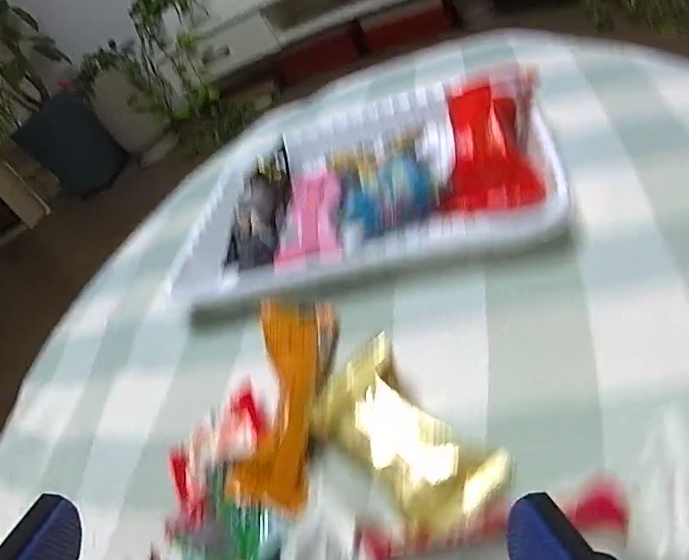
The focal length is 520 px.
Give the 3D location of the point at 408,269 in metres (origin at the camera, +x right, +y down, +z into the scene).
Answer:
(0.038, -0.006, 0.307)

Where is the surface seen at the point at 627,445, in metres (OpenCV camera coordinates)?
(0.118, 0.063, 0.183)

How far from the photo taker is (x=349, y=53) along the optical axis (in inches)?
75.76

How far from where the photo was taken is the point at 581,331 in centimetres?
23.1

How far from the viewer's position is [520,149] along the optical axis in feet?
1.001

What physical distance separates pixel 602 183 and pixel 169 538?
1.047ft

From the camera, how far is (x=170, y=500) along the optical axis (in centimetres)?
26.3

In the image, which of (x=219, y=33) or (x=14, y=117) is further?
(x=14, y=117)

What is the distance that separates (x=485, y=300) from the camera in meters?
0.270

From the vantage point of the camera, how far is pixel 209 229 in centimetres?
40.8

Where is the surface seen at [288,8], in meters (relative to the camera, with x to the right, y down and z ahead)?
(-0.194, -1.086, 1.865)

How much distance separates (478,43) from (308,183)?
0.281 meters

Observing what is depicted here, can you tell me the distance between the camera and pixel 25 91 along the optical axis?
2.176 metres

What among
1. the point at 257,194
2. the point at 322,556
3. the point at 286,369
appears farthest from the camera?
the point at 257,194

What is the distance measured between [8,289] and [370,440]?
2.656 m

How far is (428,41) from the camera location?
182.8 cm

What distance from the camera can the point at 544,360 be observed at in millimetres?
229

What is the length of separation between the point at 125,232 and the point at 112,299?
5.197ft

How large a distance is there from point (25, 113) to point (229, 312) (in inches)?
104.06

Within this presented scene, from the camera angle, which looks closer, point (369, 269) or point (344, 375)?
point (344, 375)

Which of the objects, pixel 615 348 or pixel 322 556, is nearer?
pixel 322 556

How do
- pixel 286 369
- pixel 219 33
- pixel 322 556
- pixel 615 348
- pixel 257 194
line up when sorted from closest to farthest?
pixel 322 556, pixel 615 348, pixel 286 369, pixel 257 194, pixel 219 33

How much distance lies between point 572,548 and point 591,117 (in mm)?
343
